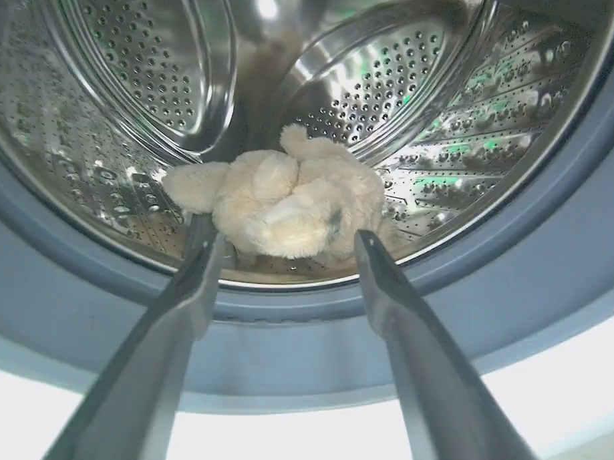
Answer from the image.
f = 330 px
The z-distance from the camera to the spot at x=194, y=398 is 171 millimetres.
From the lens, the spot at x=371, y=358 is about 205 millimetres away.
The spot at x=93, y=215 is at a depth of 187 millimetres.
